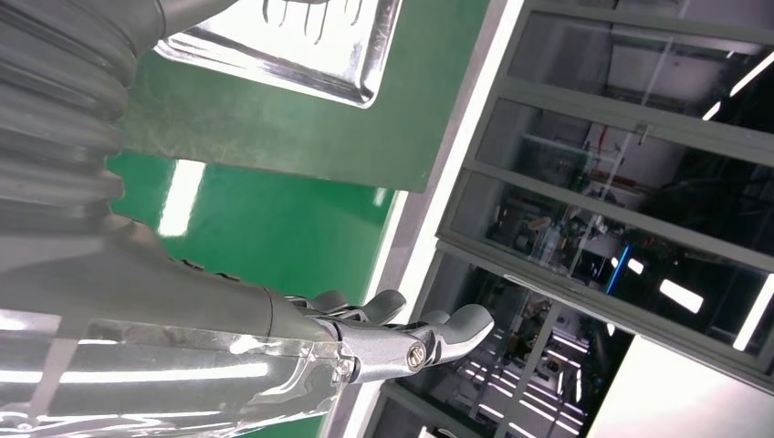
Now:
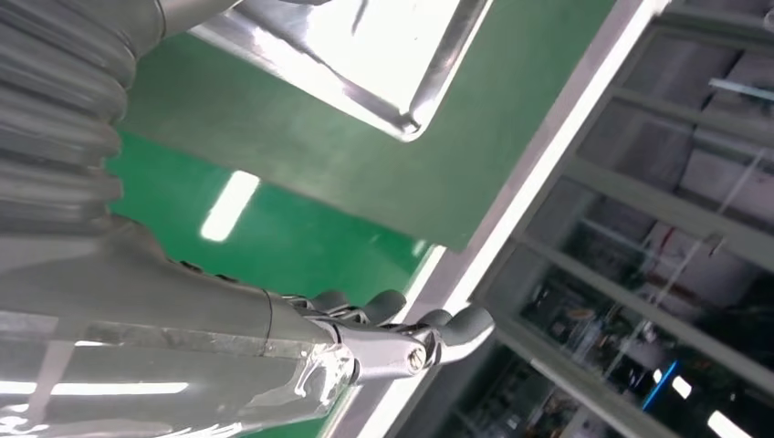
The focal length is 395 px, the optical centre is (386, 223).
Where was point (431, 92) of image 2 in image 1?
[376, 63]
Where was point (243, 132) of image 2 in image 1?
[221, 131]
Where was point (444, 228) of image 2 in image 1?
[402, 173]
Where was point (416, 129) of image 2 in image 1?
[370, 96]
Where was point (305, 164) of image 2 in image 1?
[277, 147]
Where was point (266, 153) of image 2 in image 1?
[243, 145]
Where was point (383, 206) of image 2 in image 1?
[350, 167]
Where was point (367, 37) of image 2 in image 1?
[315, 29]
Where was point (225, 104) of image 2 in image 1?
[201, 110]
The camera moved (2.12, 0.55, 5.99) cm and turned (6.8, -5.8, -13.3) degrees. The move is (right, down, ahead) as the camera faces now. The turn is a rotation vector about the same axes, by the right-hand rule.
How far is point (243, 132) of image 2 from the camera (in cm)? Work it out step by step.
Same point in image 1: (221, 131)
Lens distortion: small
Corrected for the turn = (221, 131) rotated by (-6.8, 5.8, 13.3) degrees = (288, 152)
Parallax in x = 288 - 243 = 45 px
Pixels from centre = 288 - 386 = -98 px
Depth = (focal length * move right - pixels from centre * move ahead) / parallax = (395 * 2.12 - (-98) * 5.99) / 45 = (837.4 - (-587.02)) / 45 = 1424.42 / 45 = 31.7 cm
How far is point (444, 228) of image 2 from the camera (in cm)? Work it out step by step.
Same point in image 1: (402, 173)
Lens distortion: small
Corrected for the turn = (402, 173) rotated by (-6.8, 5.8, 13.3) degrees = (448, 229)
Parallax in x = 448 - 444 = 4 px, too small to triangulate
Depth by eye ≈ 63.0 cm
